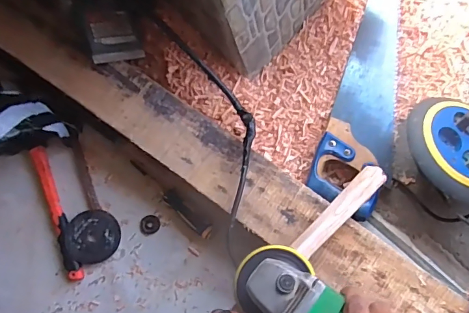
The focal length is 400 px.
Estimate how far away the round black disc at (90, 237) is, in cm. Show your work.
Edges: (93, 209), (93, 264)
Actual size ≈ 8.6 cm
Apparent size = 264 - 209 = 55 px
Depth = focal length · actual size / apparent size = 400 · 8.6 / 55 = 62.5 cm
